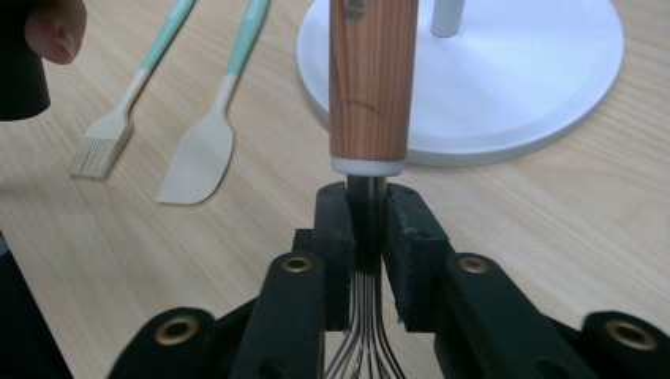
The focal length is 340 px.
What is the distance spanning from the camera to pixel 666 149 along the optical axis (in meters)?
0.184

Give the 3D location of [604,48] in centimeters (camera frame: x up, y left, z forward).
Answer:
(8.6, -16.4, 20.6)

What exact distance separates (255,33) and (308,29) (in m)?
0.047

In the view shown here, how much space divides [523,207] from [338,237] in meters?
0.147

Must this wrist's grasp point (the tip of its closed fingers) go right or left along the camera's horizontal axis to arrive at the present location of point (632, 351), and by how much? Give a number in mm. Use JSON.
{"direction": "right", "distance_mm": 37}

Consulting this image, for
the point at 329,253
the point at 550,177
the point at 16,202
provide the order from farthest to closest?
the point at 16,202 > the point at 550,177 > the point at 329,253

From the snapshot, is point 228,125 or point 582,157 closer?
point 582,157

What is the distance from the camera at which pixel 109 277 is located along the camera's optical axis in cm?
19.7

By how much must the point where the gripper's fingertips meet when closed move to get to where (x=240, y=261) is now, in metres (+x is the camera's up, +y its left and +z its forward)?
(-0.033, 0.060, 0.077)

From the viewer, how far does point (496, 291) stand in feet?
0.205

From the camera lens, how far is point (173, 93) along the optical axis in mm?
261

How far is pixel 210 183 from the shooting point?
0.215 m

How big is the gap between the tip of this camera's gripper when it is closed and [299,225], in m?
0.088

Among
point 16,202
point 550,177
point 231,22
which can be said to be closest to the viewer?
point 550,177

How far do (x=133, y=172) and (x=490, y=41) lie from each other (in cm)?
25.3

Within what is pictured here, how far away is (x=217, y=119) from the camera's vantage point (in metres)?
0.239

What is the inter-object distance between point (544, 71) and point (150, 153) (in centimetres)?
25.9

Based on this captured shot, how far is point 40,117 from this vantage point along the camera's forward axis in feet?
0.892

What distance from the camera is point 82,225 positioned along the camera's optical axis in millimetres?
216

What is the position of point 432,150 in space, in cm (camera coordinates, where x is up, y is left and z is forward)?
(2.1, -5.4, 19.1)

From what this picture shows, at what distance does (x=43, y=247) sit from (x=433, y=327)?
24.6cm

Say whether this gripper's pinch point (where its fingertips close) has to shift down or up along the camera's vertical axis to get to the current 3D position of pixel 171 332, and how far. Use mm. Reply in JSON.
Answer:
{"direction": "down", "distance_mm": 17}

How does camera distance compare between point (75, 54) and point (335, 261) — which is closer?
point (335, 261)

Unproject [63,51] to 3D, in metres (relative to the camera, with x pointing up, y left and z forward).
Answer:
(0.040, 0.079, 0.100)

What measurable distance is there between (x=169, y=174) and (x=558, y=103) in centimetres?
24.0

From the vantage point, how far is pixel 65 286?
19.8 centimetres

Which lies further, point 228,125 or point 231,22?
point 231,22
